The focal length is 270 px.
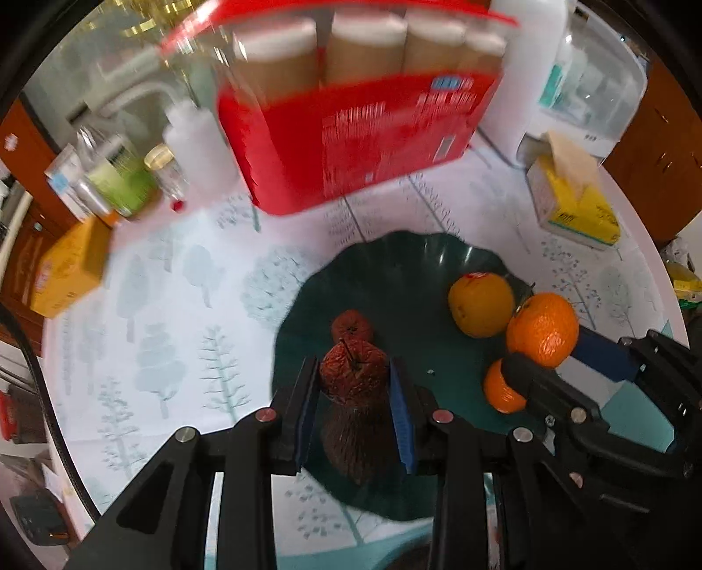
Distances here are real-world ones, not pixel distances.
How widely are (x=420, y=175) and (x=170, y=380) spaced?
13.90 inches

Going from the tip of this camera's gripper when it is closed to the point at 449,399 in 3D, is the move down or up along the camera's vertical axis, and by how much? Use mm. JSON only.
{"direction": "down", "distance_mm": 48}

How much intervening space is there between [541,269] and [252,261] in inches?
12.25

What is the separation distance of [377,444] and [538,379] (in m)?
0.096

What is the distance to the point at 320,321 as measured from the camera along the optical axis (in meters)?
0.212

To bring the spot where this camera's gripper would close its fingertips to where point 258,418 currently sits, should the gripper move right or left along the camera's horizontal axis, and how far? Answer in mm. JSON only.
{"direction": "left", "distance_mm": 28}

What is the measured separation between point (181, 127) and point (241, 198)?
0.117 meters

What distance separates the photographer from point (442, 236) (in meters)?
0.229

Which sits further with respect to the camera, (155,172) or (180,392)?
(155,172)

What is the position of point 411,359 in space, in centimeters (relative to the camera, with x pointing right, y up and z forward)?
(4.9, -5.0, 20.8)

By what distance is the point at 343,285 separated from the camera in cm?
22.3

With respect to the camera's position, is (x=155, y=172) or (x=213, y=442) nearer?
(x=213, y=442)

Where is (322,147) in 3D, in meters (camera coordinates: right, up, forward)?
(-0.021, 0.120, 0.193)

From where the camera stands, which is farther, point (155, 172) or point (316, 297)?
point (155, 172)

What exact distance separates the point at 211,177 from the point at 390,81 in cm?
22.9

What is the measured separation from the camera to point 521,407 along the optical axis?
172 millimetres

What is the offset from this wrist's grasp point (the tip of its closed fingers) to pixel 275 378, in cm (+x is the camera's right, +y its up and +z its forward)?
(-5.4, -2.5, 5.8)

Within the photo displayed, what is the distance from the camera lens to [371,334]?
201mm

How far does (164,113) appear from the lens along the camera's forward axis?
0.659 feet

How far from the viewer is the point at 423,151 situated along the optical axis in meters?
0.256

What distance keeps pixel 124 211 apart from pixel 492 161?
0.516 metres

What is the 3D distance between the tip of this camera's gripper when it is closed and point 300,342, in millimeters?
81

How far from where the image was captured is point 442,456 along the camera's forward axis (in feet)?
0.211

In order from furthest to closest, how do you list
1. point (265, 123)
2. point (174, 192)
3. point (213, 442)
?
point (174, 192)
point (265, 123)
point (213, 442)

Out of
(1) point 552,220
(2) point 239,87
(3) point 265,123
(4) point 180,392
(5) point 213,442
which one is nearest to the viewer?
(5) point 213,442

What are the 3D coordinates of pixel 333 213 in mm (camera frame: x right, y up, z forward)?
(-16, 88, 274)

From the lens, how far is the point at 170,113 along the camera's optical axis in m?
0.185
